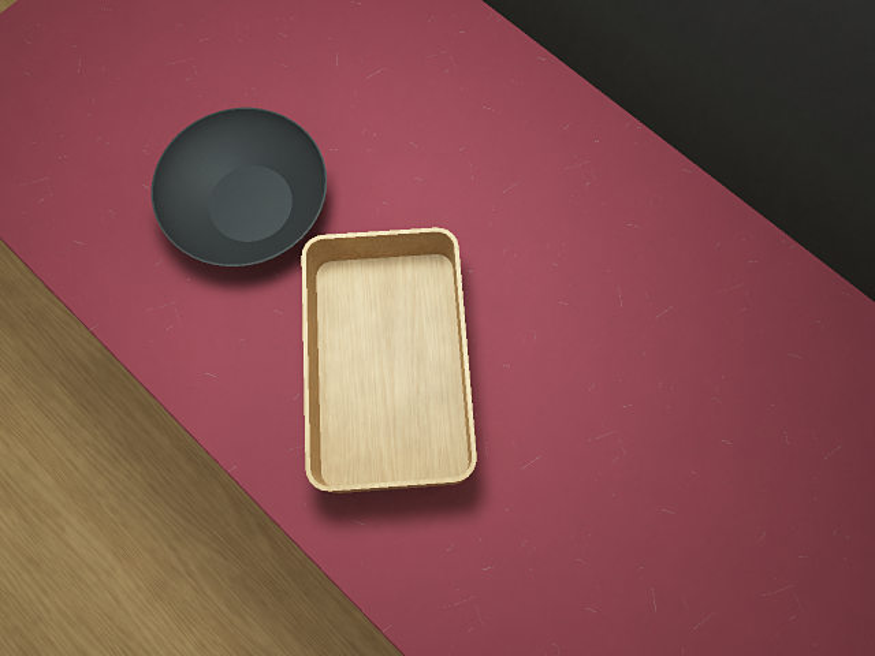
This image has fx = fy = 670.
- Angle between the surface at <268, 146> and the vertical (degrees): 52 deg
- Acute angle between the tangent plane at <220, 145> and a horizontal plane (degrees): 41 deg
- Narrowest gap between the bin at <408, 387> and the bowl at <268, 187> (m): 0.013 m
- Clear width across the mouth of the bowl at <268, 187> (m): 0.175 m
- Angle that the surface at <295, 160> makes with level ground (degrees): 40 deg
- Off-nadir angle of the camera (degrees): 15 deg
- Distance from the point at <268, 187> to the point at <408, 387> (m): 0.269 m
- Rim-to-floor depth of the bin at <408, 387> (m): 0.060 m
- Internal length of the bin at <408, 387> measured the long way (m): 0.236 m
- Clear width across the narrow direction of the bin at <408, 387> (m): 0.144 m
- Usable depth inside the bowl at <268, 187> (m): 0.044 m
